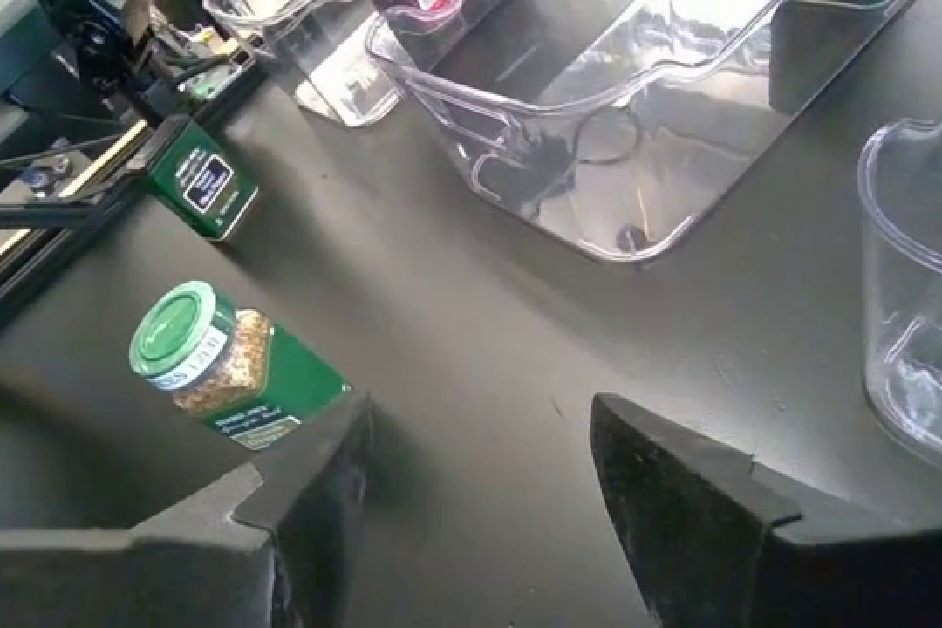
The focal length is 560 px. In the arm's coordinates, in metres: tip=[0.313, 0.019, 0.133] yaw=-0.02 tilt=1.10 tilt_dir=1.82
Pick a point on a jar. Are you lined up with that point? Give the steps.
Jar: at (252, 384)
Going straight down, the gripper lands at: (637, 581)
Offset right in the picture ≈ -0.126 m
Offset up in the picture ≈ 0.073 m
Picture right, in the arm's axes = (cos(yaw), sin(yaw)) = (cos(-0.02), sin(-0.02)) = (1.000, -0.020)
Picture up, in the arm's axes = (-sin(yaw), cos(yaw)) = (0.020, 1.000)
Move = offset right × picture right + offset up × picture up = -0.126 × (1.000, -0.020) + 0.073 × (0.020, 1.000) = (-0.125, 0.076) m
Goal = tip + move = (0.313, 0.019) + (-0.125, 0.076) = (0.188, 0.095) m
Length of the move = √((-0.125)² + 0.076²) = 0.146 m
Lined up (within 0.02 m)? 0.146 ≥ 0.02, so no
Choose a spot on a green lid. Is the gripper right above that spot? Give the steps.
Green lid: at (173, 325)
Going straight down, the gripper lands at: (637, 581)
Offset right in the picture ≈ -0.145 m
Offset up in the picture ≈ 0.090 m
Picture right, in the arm's axes = (cos(yaw), sin(yaw)) = (cos(-0.02), sin(-0.02)) = (1.000, -0.020)
Picture up, in the arm's axes = (-sin(yaw), cos(yaw)) = (0.020, 1.000)
Move = offset right × picture right + offset up × picture up = -0.145 × (1.000, -0.020) + 0.090 × (0.020, 1.000) = (-0.143, 0.093) m
Goal = tip + move = (0.313, 0.019) + (-0.143, 0.093) = (0.170, 0.112) m
Length of the move = √((-0.143)² + 0.093²) = 0.171 m
Lined up (within 0.02 m)? 0.171 ≥ 0.02, so no
